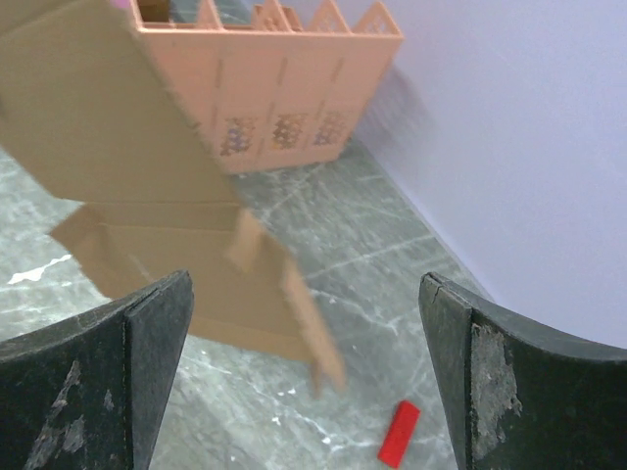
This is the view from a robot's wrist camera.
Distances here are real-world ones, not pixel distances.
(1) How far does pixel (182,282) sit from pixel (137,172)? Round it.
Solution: 16 cm
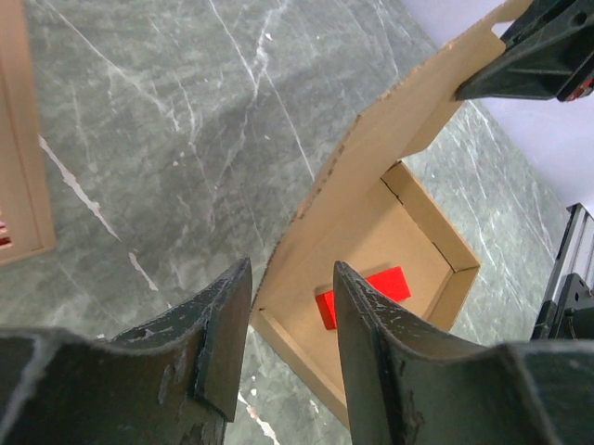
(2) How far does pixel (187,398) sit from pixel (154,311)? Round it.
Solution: 18 cm
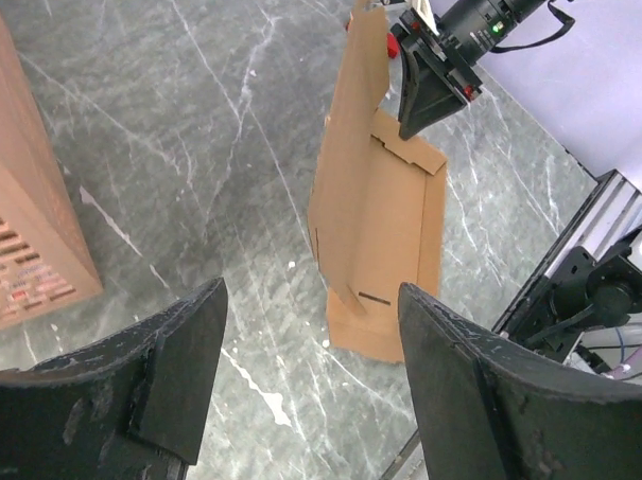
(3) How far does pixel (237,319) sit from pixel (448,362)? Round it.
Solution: 36 cm
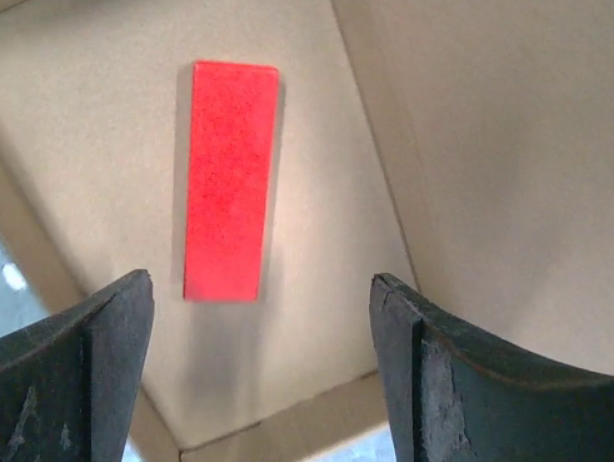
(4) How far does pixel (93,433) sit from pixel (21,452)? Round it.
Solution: 3 cm
